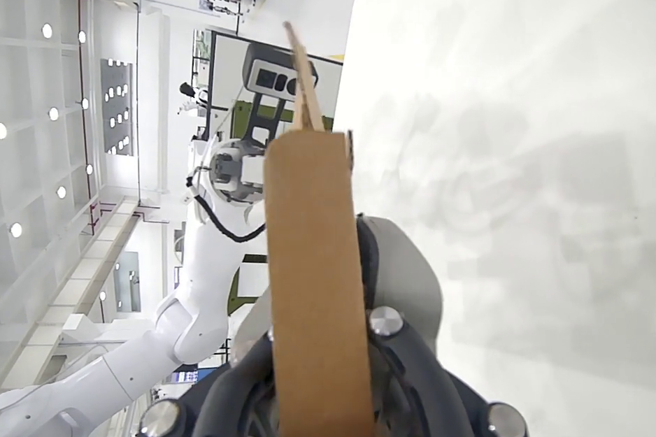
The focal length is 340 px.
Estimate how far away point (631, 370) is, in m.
0.181
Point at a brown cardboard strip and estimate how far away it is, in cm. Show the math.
Position in the image: (315, 278)
Edges: (268, 248), (357, 239)
Span in pixels = √((357 - 268)² + (248 - 239)²) = 89 px
Actual span ≈ 2.3 cm
Depth = focal length · actual span / span in pixels = 340 · 2.3 / 89 = 8.8 cm
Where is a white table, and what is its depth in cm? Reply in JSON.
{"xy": [609, 166], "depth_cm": 19.6}
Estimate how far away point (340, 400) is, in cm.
8.3
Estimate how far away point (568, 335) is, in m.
0.219
